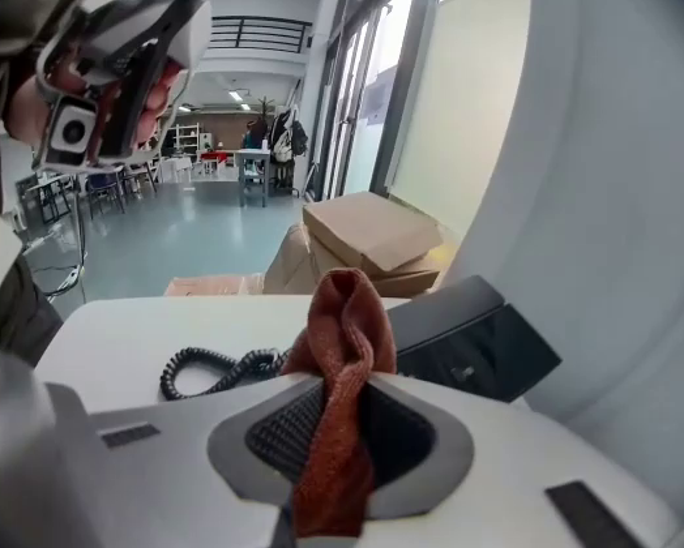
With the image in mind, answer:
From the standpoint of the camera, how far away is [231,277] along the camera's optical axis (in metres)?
0.607

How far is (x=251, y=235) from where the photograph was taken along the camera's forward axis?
188.6 cm

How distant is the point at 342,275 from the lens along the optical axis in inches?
4.40

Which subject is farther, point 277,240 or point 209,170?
point 209,170

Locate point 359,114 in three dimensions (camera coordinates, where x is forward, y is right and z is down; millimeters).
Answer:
(1378, 152, -1340)

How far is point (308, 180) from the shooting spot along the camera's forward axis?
9.633 ft

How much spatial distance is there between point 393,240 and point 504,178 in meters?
0.222

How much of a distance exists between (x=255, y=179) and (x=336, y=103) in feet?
4.772

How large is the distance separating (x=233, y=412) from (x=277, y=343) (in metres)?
0.139

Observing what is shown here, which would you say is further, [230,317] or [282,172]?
[282,172]

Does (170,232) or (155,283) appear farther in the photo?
(170,232)

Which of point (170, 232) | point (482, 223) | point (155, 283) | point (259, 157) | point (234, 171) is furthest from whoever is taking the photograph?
point (234, 171)

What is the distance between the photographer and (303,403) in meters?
0.076

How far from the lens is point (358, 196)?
1.593ft

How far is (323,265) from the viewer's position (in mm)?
374

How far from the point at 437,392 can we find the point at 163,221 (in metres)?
3.037

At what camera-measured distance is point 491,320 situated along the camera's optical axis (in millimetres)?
147

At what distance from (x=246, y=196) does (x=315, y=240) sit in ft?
8.751

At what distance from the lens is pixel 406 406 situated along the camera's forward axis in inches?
2.62

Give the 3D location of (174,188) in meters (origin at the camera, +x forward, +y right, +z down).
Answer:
(2.896, -3.207, -1.642)

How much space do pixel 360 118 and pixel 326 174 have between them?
950 millimetres

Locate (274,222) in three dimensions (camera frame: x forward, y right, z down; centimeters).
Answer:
(216.5, -77.7, -59.8)

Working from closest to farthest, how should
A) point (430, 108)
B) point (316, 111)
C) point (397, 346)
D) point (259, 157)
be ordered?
1. point (397, 346)
2. point (430, 108)
3. point (259, 157)
4. point (316, 111)
